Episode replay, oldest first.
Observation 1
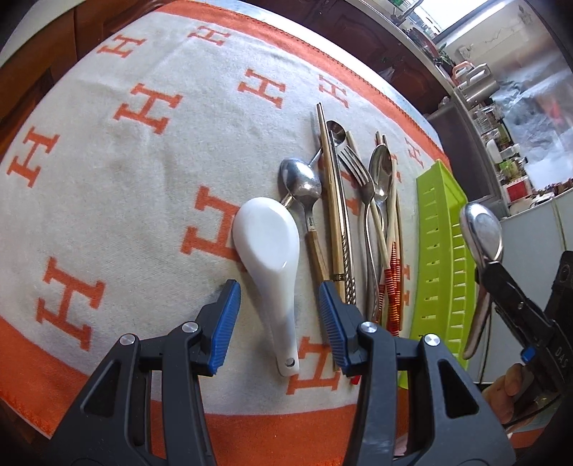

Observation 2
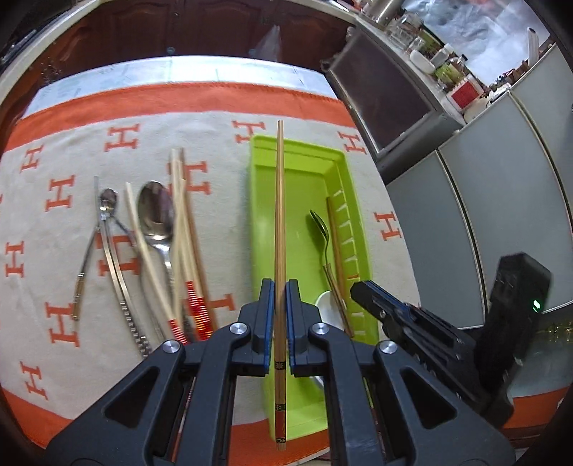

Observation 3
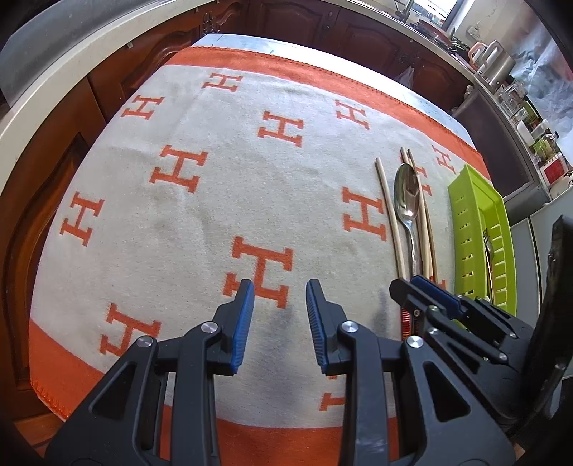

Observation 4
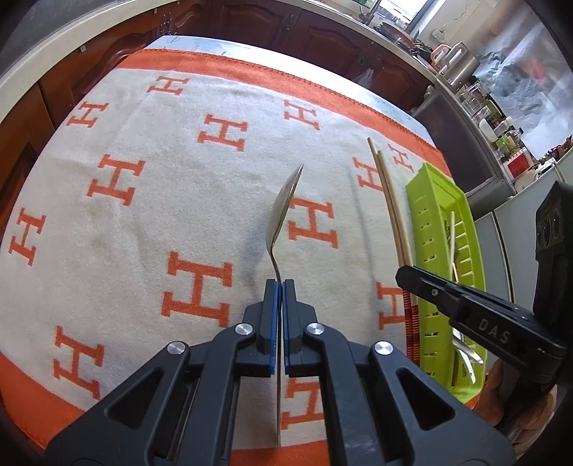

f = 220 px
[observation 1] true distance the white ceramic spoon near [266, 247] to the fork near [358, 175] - 12.7 cm.
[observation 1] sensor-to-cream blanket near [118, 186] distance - 10.9 cm.
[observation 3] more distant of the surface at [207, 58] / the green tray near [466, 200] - The surface at [207, 58].
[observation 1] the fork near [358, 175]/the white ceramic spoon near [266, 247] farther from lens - The fork.
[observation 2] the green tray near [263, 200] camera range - 24.4 cm.
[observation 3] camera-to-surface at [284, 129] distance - 21.7 cm.
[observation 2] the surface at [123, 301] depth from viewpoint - 15.7 cm.
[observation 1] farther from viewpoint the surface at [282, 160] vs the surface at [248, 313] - The surface at [282, 160].
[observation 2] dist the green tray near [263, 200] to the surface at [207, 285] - 10.9 cm.
